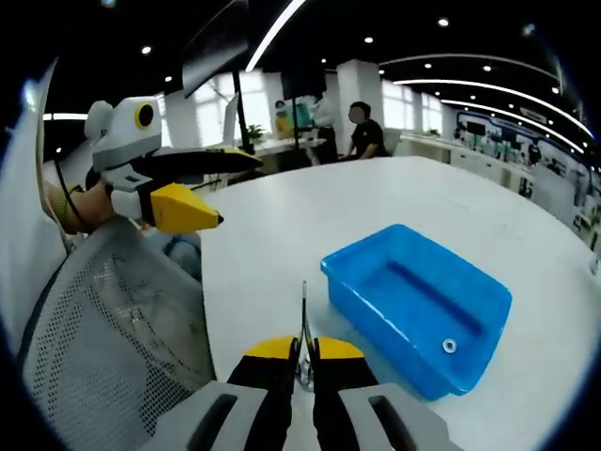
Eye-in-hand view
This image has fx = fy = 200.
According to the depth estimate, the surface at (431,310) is 16.8 cm from the camera.
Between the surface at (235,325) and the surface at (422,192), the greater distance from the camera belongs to the surface at (422,192).
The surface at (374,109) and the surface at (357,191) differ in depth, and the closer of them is the surface at (357,191).
